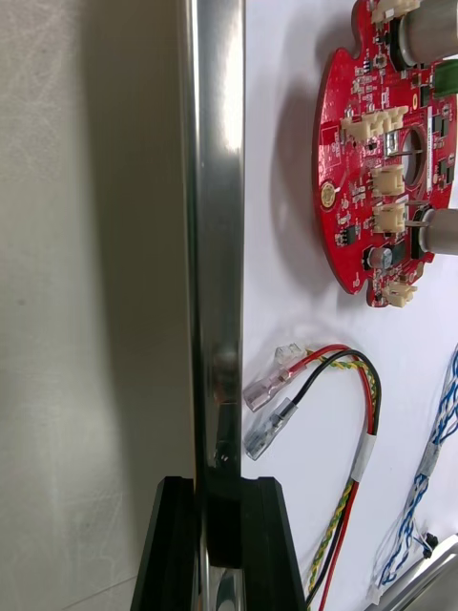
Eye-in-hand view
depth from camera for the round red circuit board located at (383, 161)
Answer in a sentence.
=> From the lens, the round red circuit board located at (383, 161) is about 145 millimetres away.
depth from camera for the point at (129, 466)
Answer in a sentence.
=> From the lens, the point at (129, 466) is about 125 millimetres away.
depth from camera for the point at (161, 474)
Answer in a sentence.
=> From the lens, the point at (161, 474) is about 133 millimetres away.
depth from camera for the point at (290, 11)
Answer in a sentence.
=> From the lens, the point at (290, 11) is about 116 millimetres away.
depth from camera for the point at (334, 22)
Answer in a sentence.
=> From the lens, the point at (334, 22) is about 127 millimetres away.
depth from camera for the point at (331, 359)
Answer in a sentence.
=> From the lens, the point at (331, 359) is about 171 millimetres away.
